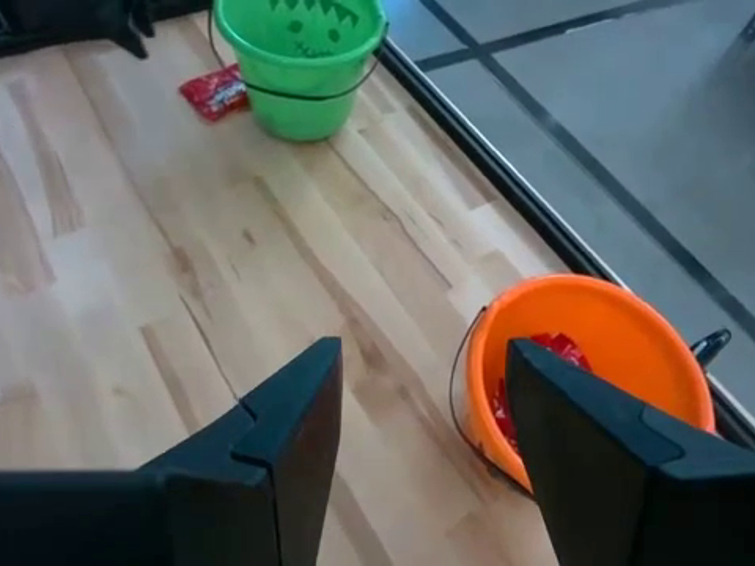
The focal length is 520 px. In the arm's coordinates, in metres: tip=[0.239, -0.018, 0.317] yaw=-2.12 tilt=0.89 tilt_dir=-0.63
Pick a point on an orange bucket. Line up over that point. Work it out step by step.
Orange bucket: at (574, 305)
Spot straight below the gripper: (364, 521)
Gap right in the picture ≈ 0.154 m
Gap up in the picture ≈ 0.143 m
Picture right, in the arm's axes = (cos(yaw), sin(yaw)) = (cos(-2.12), sin(-2.12)) = (-0.522, -0.853)
Picture up, in the arm's axes = (-sin(yaw), cos(yaw)) = (0.853, -0.522)
Move = gap right · picture right + gap up · picture up = 0.154 · (-0.522, -0.853) + 0.143 · (0.853, -0.522) = (0.042, -0.206) m
New position = tip + move = (0.239, -0.018) + (0.042, -0.206) = (0.281, -0.224) m
Distance to move = √(0.042² + (-0.206)²) = 0.210 m
Lined up before the move (within 0.02 m)? 0.210 ≥ 0.02, so no
